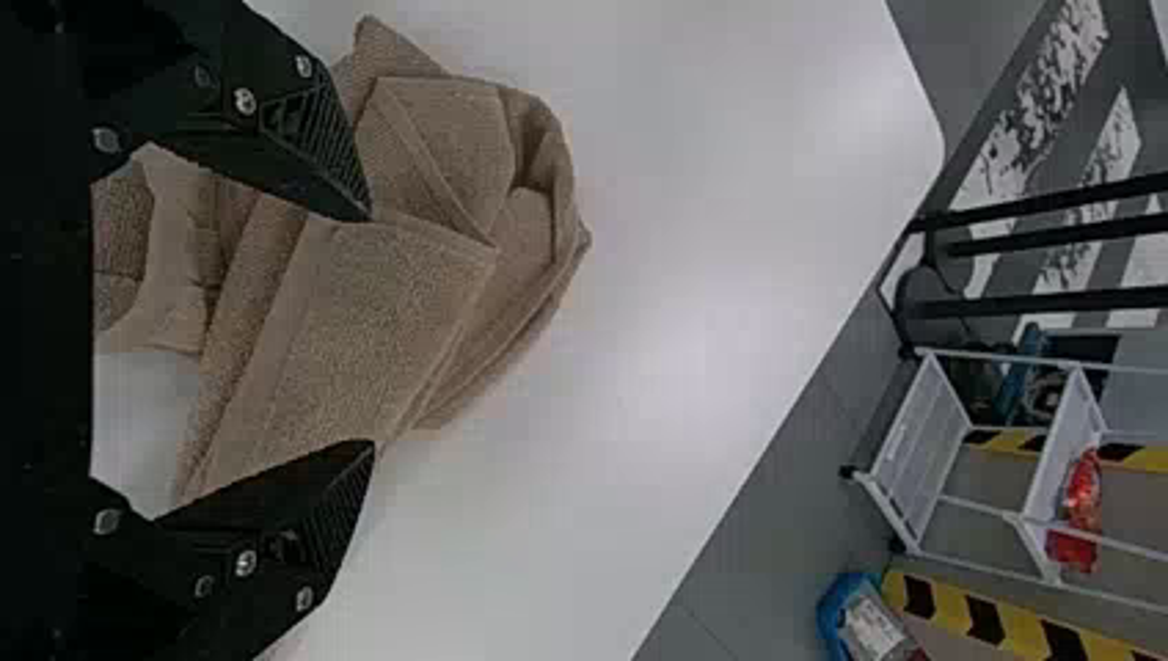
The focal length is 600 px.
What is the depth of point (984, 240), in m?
2.120
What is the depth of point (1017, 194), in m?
2.600
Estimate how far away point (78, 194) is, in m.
0.101
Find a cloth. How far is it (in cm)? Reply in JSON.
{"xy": [337, 348], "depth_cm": 29.0}
